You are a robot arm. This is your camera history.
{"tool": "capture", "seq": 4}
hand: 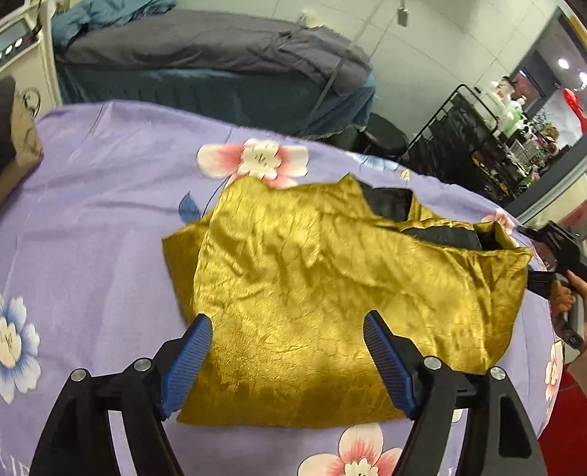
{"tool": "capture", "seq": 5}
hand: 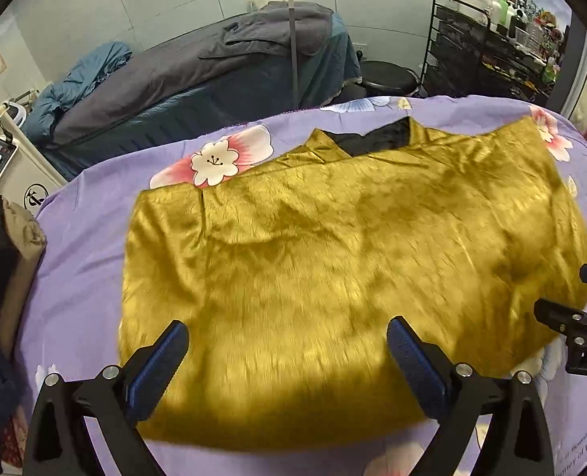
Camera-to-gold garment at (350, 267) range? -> 16.1 cm.
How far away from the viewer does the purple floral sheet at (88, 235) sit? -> 28.0 cm.
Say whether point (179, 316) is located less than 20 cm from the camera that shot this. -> Yes.
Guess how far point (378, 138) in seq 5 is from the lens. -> 29.6 cm.
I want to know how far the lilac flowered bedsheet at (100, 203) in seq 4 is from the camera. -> 24.2 cm.
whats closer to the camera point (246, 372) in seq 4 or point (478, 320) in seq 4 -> Point (246, 372) in seq 4.
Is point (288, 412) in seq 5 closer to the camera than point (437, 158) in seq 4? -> Yes.
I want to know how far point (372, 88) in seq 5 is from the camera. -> 80.7 cm.
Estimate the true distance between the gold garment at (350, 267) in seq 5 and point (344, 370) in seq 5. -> 6.8 cm.
